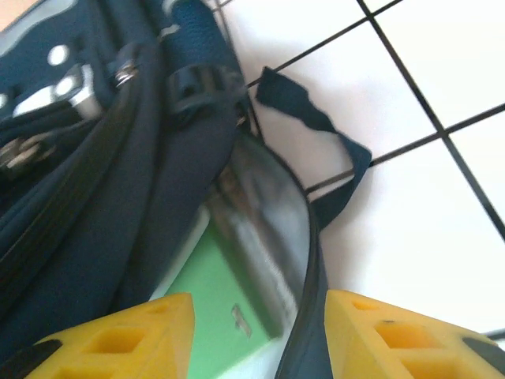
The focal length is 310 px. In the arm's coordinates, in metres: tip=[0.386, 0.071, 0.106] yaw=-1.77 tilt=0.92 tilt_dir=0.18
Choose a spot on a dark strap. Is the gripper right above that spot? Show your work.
Dark strap: pixel (316, 126)
Spot straight below the gripper: (334, 308)
Gap right in the image ≈ 0.003 m
Gap up in the image ≈ 0.114 m
Image right, in the arm's axes = (cos(yaw), sin(yaw)) = (cos(-1.77), sin(-1.77)) = (-0.198, -0.980)
Image up, in the arm's axes = (-sin(yaw), cos(yaw)) = (0.980, -0.198)
Move = gap right × image right + gap up × image up = 0.003 × (-0.198, -0.980) + 0.114 × (0.980, -0.198) = (0.111, -0.026) m
Goal = tip + move = (0.386, 0.071) + (0.111, -0.026) = (0.497, 0.045) m
Distance to move = √(0.111² + (-0.026)²) = 0.114 m
Lined up (within 0.02 m)? 0.114 ≥ 0.02, so no
